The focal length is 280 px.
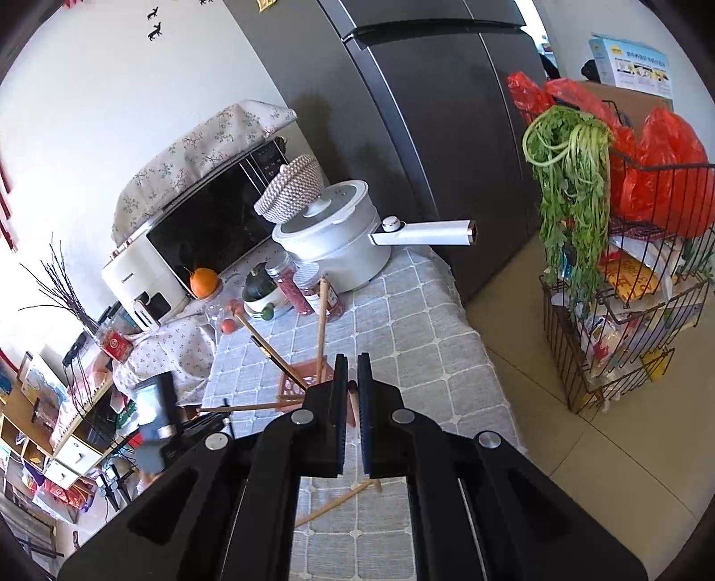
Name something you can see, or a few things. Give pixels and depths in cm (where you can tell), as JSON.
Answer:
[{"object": "wire rack", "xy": [625, 312]}, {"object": "loose wooden chopstick", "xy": [335, 502], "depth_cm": 30.0}, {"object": "microwave", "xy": [209, 219], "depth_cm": 67.8}, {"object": "holder", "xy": [304, 379], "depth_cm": 39.5}, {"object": "white pot", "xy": [339, 237], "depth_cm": 53.0}]

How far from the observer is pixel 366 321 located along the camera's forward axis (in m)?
0.54

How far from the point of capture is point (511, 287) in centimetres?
80.7

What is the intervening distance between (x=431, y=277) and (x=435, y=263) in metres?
0.06

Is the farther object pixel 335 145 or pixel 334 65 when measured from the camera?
pixel 335 145

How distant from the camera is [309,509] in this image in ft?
1.00

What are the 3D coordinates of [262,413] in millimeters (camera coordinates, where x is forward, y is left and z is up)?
(482, 175, -228)

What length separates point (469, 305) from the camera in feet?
2.76

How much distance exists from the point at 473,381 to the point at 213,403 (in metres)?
0.55

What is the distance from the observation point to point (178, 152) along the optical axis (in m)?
0.54

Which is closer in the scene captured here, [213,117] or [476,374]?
[476,374]

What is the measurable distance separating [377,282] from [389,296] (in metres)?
0.06

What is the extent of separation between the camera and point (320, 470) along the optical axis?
6.7 centimetres

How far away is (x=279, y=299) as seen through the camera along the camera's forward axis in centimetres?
63.5

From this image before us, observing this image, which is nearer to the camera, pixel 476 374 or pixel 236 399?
pixel 476 374

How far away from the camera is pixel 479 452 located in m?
0.06

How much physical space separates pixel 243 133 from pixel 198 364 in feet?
2.43

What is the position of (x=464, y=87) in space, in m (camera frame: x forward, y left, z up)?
(0.504, -0.284, 0.526)
